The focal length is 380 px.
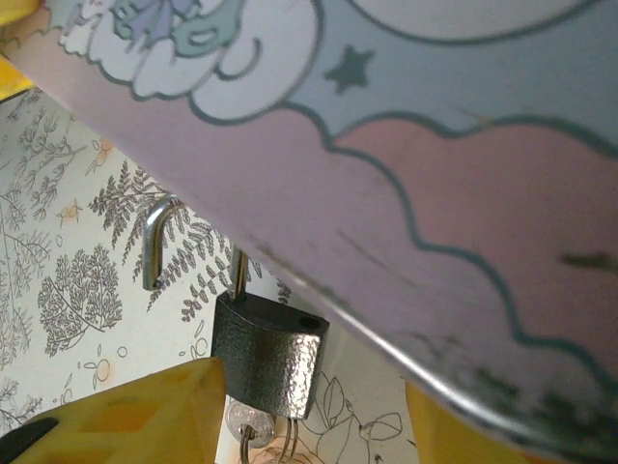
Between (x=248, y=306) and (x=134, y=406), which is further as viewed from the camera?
(x=248, y=306)

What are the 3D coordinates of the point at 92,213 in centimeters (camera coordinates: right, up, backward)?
(-11.6, 1.0, -19.8)

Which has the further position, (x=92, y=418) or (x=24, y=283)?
(x=24, y=283)

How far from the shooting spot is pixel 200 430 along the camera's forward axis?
0.249 ft

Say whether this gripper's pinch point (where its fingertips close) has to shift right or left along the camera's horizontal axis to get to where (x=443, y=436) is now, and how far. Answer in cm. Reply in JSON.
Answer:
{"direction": "right", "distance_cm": 2.4}

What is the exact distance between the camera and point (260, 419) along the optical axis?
0.379ft

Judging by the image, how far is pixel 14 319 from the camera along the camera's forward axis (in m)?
0.209

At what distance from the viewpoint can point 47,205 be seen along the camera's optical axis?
0.226 metres

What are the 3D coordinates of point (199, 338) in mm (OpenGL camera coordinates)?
(-41, -39, -138)

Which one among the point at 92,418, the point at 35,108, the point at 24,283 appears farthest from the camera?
the point at 35,108

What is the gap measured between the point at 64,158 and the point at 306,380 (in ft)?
0.722

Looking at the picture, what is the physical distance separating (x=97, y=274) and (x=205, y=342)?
0.082 metres

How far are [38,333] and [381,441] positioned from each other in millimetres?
187

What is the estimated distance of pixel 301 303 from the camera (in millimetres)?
120

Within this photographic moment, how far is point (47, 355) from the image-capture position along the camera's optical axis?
18.4 centimetres

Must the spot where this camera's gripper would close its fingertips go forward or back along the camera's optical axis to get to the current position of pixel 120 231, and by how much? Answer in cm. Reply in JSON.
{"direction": "forward", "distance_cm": 8.8}

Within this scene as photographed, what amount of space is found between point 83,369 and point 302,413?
12.1 cm

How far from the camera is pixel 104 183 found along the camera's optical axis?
0.200 metres

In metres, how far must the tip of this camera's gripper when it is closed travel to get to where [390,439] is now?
0.027

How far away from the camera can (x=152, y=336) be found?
15.1 cm

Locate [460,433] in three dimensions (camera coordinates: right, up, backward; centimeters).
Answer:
(2.5, -3.4, -6.3)

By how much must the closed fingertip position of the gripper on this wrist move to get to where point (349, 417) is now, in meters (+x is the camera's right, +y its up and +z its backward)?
(0.009, -0.016, -0.010)

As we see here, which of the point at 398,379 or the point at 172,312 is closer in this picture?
the point at 398,379

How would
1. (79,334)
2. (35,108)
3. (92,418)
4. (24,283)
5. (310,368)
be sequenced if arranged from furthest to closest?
1. (35,108)
2. (24,283)
3. (79,334)
4. (310,368)
5. (92,418)

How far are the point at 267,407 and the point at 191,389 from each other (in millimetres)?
32

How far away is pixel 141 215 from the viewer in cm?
17.6

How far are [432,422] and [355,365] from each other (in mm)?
32
